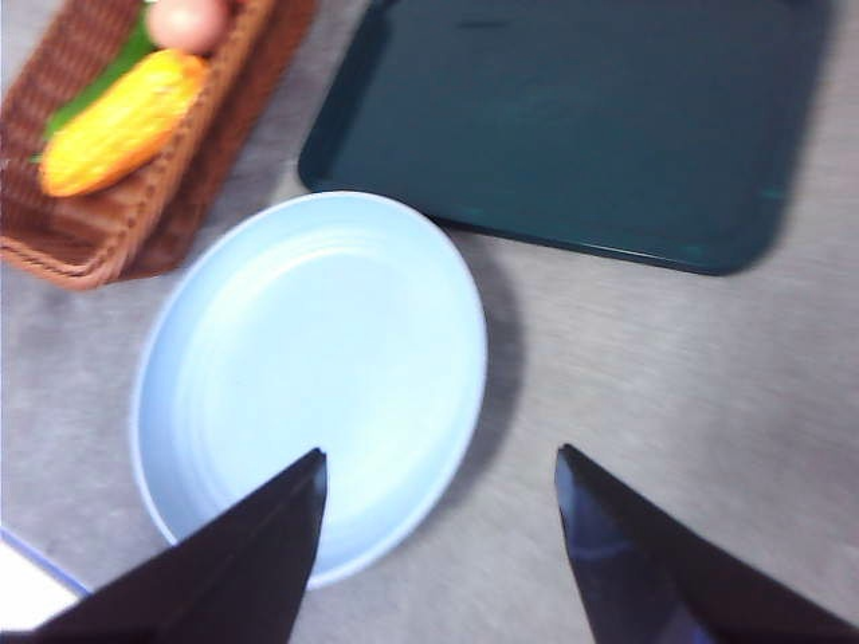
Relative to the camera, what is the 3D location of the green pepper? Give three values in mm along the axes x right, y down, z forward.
(-216, -197, 437)
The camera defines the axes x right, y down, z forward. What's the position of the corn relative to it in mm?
(-198, -125, 388)
